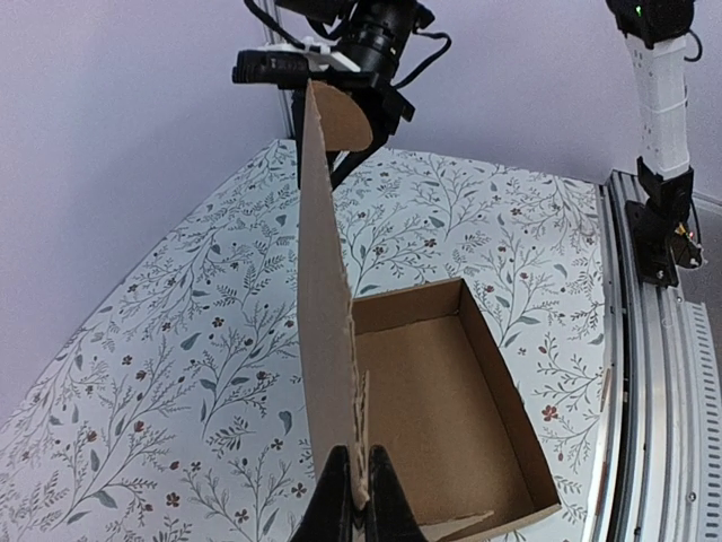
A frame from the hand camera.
what is distance of the tray at [440, 395] to the camera
I need it in centimeters. Answer in JSON.
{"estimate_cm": 37.0}
Of the spot at [267, 185] and the spot at [50, 402], is the latter farther from the camera? Answer in JSON.
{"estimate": false}
In this photo, does the spot at [437, 394] lie less than 80cm from the point the shot was taken from? Answer in JSON.
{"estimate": true}
How far does the camera sit from the spot at [650, 285], in centimeters? Answer in JSON.
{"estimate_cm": 44.0}
Taking depth into account, what's the distance between the spot at [50, 402] and the tray at [440, 395], in centimeters? Answer in JSON.
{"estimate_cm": 52.1}
Let me know whether the spot at [411, 254] is farther from the camera than 30cm. Answer in JSON.
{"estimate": true}
What's the range from the camera to the spot at [369, 41], in centimeters? Answer in JSON.
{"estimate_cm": 29.0}
The spot at [341, 167] is how far from the camera, in centimeters? Answer in JSON.
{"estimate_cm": 32.7}
